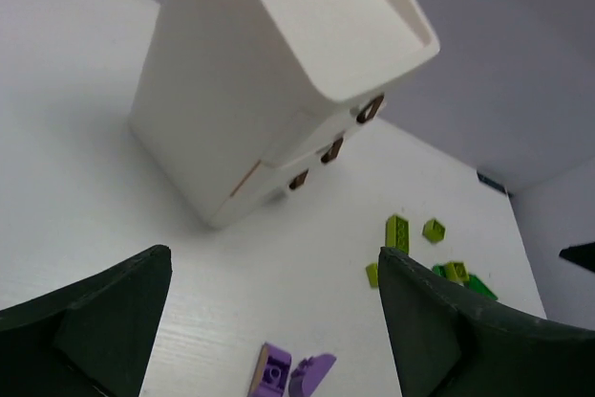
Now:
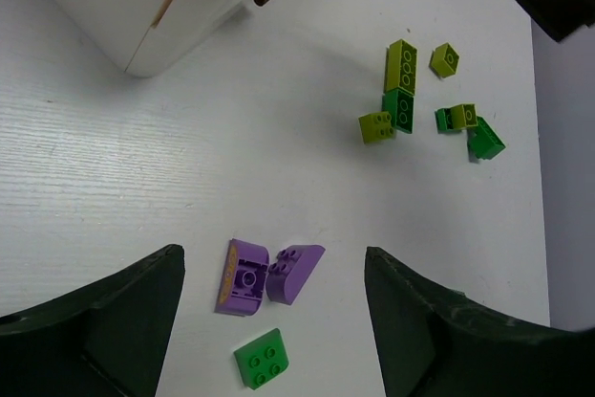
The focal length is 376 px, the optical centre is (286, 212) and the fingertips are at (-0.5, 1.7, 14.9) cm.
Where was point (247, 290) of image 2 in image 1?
[273, 384]
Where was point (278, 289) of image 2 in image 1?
[297, 388]
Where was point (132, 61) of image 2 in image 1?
[213, 217]
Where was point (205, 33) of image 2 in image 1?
[257, 205]
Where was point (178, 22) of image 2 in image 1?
[244, 195]
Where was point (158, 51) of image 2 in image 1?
[229, 211]
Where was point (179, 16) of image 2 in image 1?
[245, 191]
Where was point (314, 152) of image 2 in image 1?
[330, 289]
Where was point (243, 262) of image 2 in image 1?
[271, 360]
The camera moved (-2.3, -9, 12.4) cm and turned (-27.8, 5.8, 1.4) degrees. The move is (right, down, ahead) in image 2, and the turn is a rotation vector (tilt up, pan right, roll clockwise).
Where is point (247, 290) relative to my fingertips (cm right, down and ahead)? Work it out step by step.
Match in image 1: (273, 384)
Lens distortion: small
Corrected for the turn = (273, 384) rotated by (27.8, -5.8, -1.4) degrees = (239, 192)
Disparity in y = 192 - 290 = -98 px
Pixels from centre = 192 - 212 = -20 px
Depth = (focal length * move down - pixels from centre * move ahead) / disparity = (376 * (-9) - (-20) * 12.4) / (-98) = (-3384 - (-248)) / (-98) = -3136 / (-98) = 32.0 cm
Right of the camera = (x - centre x) * depth / focal length = (247 - 286) * 32.0 / 376 = -3.3 cm
Down from the camera = (y - centre y) * depth / focal length = (290 - 212) * 32.0 / 376 = 6.6 cm
From the fingertips = (right, down, depth) - fingertips = (-3.3, 6.6, 32.0) - (-0.5, 1.7, 14.9) = (-2.8, 4.9, 17.1) cm
If I closed now, would that point be between the fingertips? no
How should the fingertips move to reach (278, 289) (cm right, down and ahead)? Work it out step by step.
Match in image 1: (297, 388)
Lens distortion: small
Corrected for the turn = (297, 388) rotated by (27.8, -5.8, -1.4) degrees = (261, 194)
Disparity in y = 194 - 289 = -95 px
Pixels from centre = 194 - 212 = -18 px
Depth = (focal length * move down - pixels from centre * move ahead) / disparity = (376 * (-9) - (-18) * 12.4) / (-95) = (-3384 - (-223.2)) / (-95) = -3160.8 / (-95) = 33.3 cm
Right of the camera = (x - centre x) * depth / focal length = (278 - 286) * 33.3 / 376 = -0.7 cm
Down from the camera = (y - centre y) * depth / focal length = (289 - 212) * 33.3 / 376 = 6.8 cm
From the fingertips = (right, down, depth) - fingertips = (-0.7, 6.8, 33.3) - (-0.5, 1.7, 14.9) = (-0.2, 5.1, 18.4) cm
If I closed now, would that point be between the fingertips? no
